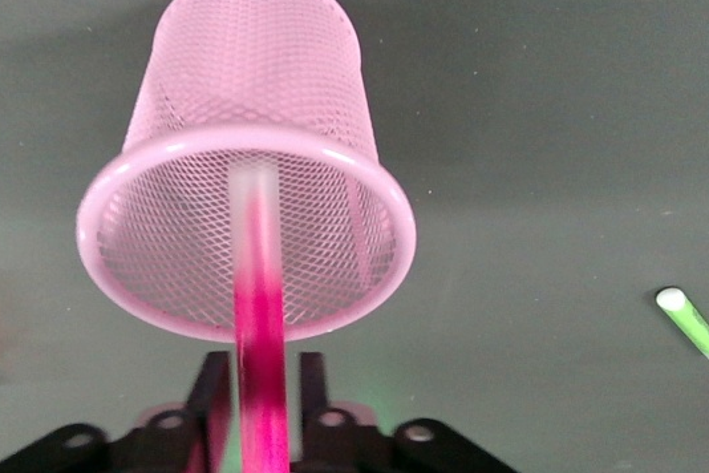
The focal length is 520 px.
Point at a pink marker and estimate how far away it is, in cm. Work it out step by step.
Location: (263, 346)
Edges: (237, 344), (283, 343)
Size in pixels = √((283 − 237)² + (344 − 343)²) = 46 px
Physical size ≈ 1.3 cm
Distance = focal length × physical size ÷ size in pixels = 520 × 1.3 ÷ 46 = 14.7 cm
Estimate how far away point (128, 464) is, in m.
0.099
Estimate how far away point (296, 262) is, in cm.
18.6
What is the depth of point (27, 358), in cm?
37.3
